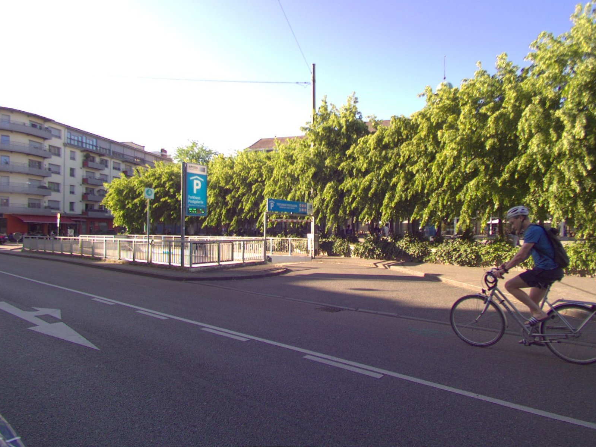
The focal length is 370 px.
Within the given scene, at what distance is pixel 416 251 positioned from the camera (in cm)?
1647

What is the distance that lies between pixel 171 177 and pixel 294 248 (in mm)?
15272

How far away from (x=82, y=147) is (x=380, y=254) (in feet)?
204

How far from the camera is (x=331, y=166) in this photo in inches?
794

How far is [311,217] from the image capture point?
68.5 feet

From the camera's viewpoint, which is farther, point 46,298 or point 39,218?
point 39,218

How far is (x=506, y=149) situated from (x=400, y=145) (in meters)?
4.69

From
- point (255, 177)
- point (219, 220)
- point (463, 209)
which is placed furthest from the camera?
point (219, 220)

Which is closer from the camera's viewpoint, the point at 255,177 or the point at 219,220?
the point at 255,177

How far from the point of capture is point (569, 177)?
11.1 meters

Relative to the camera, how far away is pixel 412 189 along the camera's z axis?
15.5m

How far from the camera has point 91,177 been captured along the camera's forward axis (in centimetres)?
6480

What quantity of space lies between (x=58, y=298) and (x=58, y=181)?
5980cm

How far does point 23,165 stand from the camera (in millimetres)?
51749

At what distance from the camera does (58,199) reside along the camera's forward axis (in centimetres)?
5748

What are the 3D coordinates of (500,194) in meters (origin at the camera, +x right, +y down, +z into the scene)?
(6.82, -0.95, 12.96)

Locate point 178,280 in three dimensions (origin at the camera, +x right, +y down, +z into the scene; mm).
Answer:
(-3900, 1806, 11946)

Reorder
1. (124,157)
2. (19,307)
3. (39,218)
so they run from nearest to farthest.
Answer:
(19,307) < (39,218) < (124,157)

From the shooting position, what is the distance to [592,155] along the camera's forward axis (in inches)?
419

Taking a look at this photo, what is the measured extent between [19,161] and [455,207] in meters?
59.4

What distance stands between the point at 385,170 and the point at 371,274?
5.48m

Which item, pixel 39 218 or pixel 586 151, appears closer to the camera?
pixel 586 151

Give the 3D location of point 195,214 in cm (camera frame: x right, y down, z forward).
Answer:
(-399, -34, 1427)
